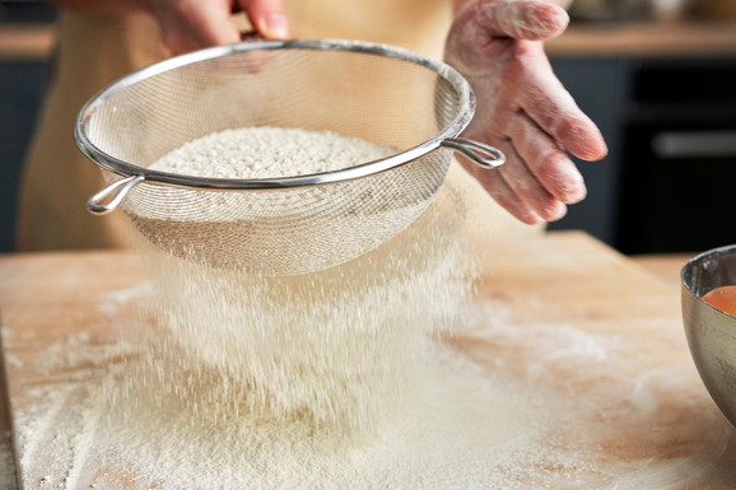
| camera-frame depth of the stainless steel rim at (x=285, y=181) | 0.737 m. |
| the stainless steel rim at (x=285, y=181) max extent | 0.221 m. |
